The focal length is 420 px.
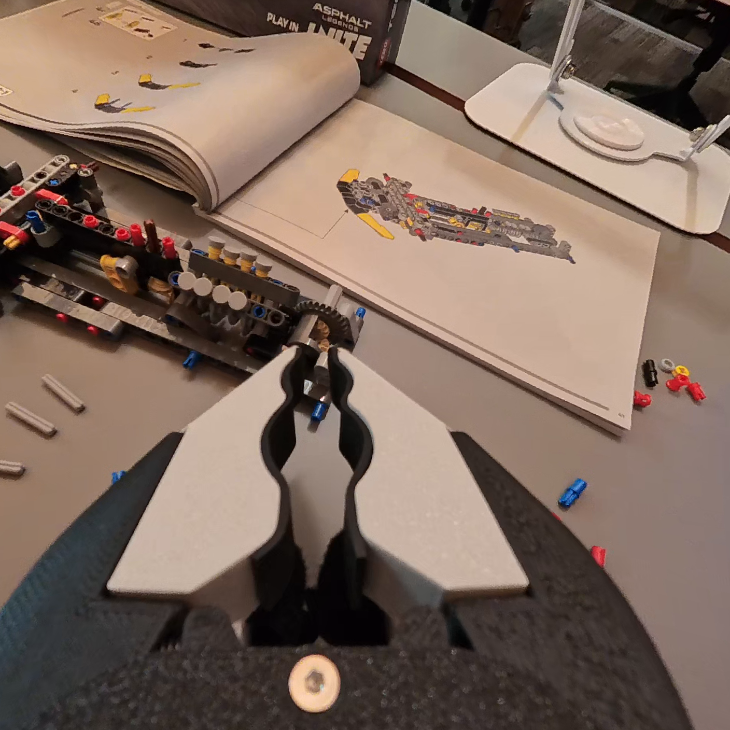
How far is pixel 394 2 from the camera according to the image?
1.156ft

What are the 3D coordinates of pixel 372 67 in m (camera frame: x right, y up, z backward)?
(0.002, 0.247, -0.374)

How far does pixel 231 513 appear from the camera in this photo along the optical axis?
2.82 inches

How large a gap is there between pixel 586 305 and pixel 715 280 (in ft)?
0.400

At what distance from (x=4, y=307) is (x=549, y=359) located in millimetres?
283

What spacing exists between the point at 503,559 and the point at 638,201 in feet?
1.251

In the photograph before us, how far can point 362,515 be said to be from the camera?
0.074 m

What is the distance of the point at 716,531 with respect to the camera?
21.0cm

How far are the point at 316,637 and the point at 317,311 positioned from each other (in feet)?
0.443

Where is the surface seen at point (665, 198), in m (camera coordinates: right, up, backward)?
(0.236, 0.130, -0.374)

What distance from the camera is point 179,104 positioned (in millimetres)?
247

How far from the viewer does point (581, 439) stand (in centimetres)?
22.3

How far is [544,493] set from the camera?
0.656ft

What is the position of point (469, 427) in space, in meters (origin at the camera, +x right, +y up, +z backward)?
(0.050, -0.033, -0.211)

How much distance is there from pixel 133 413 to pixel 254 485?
12.5 centimetres

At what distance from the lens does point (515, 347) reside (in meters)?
0.245

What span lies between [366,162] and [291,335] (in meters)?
0.179

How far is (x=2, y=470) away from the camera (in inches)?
5.70
